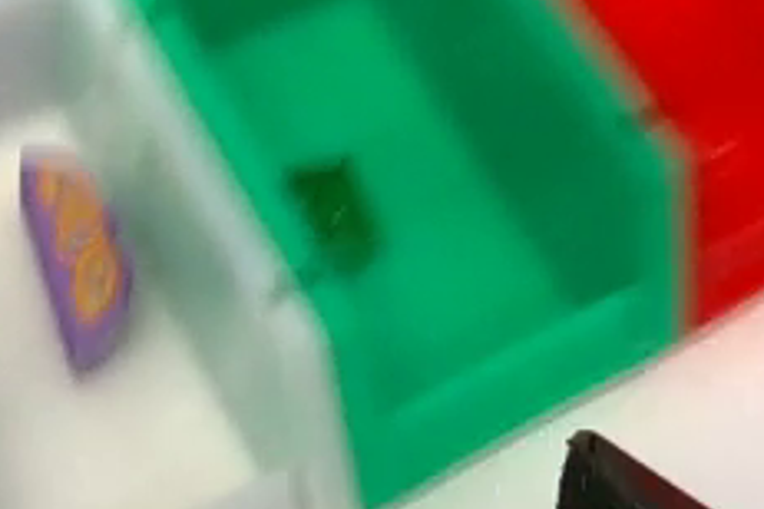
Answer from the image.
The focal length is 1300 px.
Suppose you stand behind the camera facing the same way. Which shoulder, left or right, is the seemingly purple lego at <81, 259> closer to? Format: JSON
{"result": "left"}
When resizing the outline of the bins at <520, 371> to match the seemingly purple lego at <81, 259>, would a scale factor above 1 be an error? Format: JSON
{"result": "yes"}
